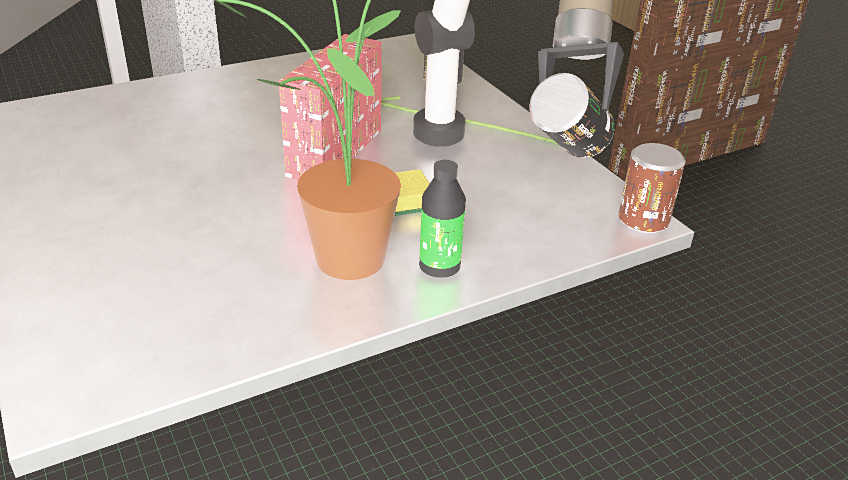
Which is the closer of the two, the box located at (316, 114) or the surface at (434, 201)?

The surface at (434, 201).

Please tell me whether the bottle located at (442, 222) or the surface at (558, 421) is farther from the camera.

The surface at (558, 421).

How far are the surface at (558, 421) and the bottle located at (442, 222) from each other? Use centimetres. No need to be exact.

125cm.

